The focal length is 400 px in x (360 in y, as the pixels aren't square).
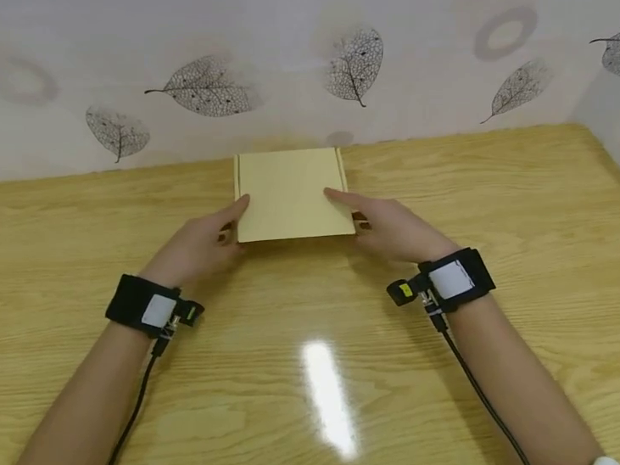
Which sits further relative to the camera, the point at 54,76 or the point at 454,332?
the point at 54,76

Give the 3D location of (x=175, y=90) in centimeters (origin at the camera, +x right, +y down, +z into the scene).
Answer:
(-16.7, -19.6, 50.3)

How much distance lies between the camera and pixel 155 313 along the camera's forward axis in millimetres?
374

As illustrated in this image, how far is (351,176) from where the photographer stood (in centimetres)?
62.9

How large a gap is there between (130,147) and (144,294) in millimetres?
308

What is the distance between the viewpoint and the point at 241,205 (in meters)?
0.498

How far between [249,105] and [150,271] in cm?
28.9

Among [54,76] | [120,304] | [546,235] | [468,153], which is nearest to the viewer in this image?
[120,304]

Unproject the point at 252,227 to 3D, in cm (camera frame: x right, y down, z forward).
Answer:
(-7.2, -0.7, 49.9)

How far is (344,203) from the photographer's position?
1.663 feet

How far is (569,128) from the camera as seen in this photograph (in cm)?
66.5

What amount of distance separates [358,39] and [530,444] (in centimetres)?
49.3

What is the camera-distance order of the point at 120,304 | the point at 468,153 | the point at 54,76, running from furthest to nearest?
1. the point at 468,153
2. the point at 54,76
3. the point at 120,304

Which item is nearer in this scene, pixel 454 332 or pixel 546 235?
pixel 454 332

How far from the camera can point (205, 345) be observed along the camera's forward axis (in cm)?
47.2

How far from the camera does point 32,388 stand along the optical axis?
1.433 ft

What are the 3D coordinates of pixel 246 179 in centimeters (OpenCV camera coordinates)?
(-8.6, -8.0, 54.6)

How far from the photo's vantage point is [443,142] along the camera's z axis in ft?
2.184

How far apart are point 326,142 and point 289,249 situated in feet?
0.690

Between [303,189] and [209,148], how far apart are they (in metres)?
0.182

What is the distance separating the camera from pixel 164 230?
22.59 inches

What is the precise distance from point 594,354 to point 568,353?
28 mm

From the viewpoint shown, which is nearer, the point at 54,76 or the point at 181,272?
the point at 181,272
